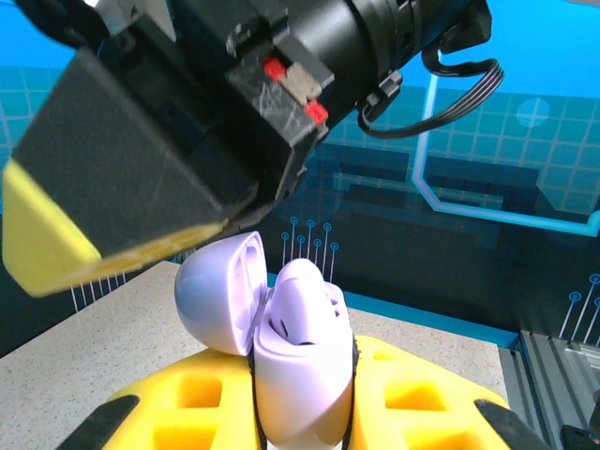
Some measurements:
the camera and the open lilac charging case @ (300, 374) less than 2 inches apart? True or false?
false
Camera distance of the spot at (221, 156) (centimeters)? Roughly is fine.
approximately 10 centimeters
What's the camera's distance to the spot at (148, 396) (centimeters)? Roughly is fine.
approximately 6 centimeters
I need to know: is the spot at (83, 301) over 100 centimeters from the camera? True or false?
false
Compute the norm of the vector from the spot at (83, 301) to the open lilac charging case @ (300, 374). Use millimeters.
approximately 715 millimeters
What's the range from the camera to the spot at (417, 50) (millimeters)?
approximately 135 millimeters
